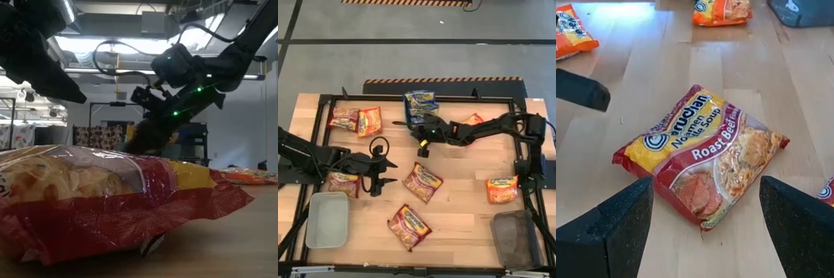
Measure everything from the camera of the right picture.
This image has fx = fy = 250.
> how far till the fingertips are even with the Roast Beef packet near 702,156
~108 mm.
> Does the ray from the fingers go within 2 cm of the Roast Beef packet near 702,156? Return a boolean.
False
